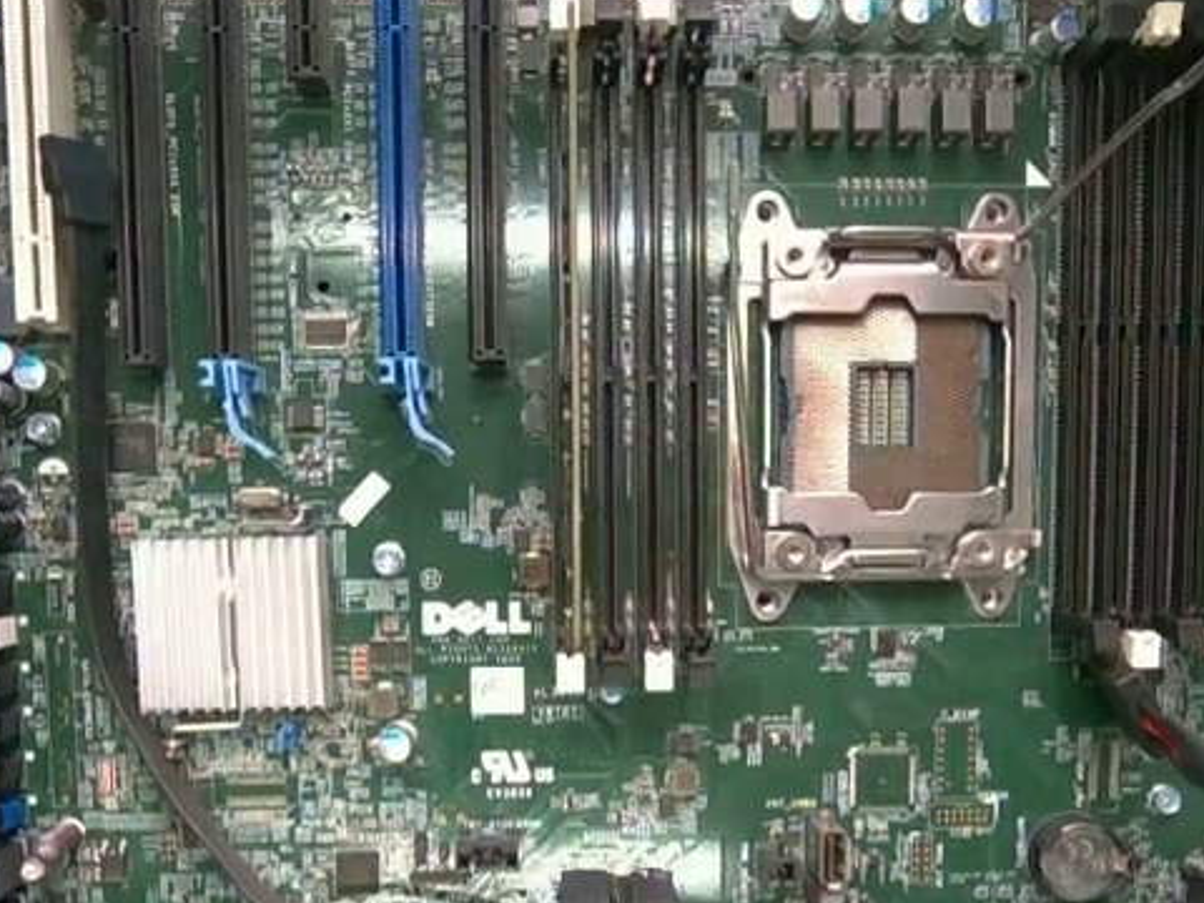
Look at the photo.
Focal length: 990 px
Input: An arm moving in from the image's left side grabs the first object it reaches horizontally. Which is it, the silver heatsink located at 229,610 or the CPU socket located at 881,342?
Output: the silver heatsink
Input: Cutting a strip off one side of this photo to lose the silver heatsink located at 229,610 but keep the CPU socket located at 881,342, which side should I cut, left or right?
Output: left
